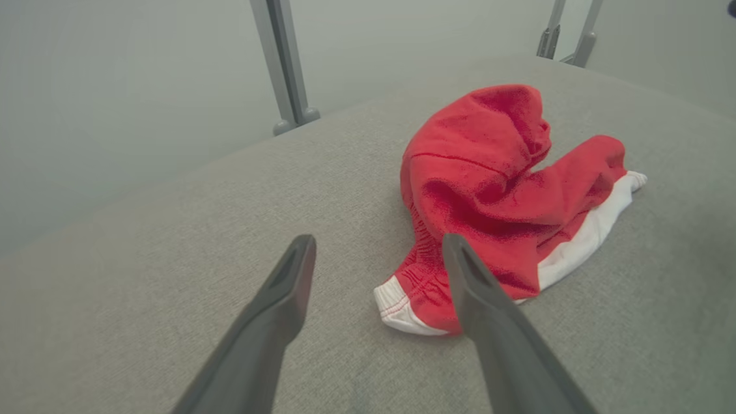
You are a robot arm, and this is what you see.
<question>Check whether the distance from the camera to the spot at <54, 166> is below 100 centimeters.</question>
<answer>Yes.</answer>
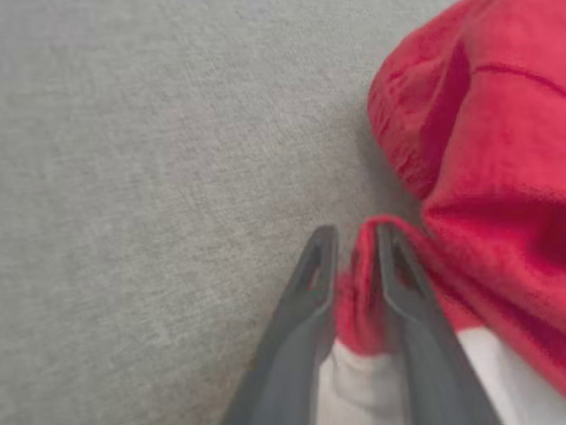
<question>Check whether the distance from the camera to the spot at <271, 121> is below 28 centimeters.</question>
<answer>Yes.</answer>
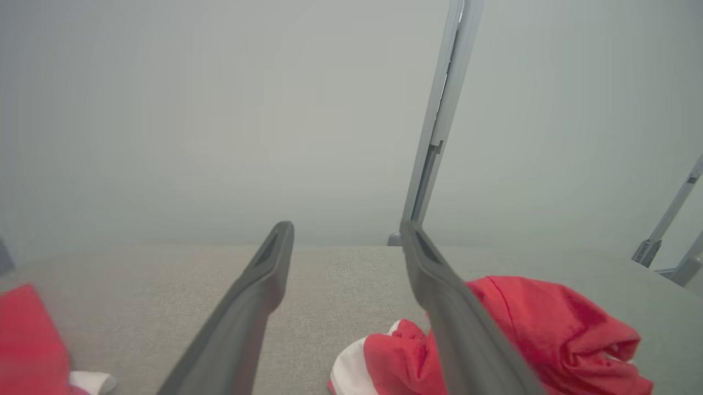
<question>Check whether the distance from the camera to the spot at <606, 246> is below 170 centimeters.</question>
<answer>Yes.</answer>
